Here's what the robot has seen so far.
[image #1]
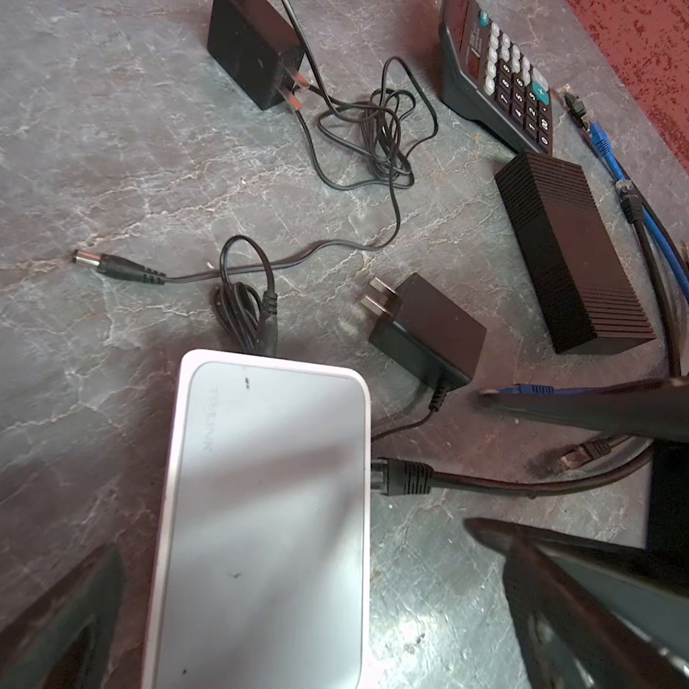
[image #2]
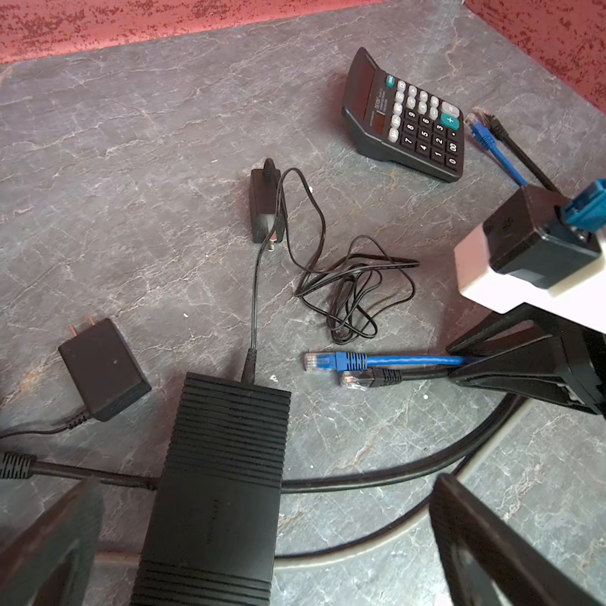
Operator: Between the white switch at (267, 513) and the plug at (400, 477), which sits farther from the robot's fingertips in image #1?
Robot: plug
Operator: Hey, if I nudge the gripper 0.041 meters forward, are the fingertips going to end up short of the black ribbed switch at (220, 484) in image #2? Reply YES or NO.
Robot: YES
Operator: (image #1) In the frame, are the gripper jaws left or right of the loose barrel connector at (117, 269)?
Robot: right
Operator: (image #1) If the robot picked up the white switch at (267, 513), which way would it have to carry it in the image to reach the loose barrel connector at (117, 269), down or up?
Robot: up
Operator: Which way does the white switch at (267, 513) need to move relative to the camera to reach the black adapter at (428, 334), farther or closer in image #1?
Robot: farther
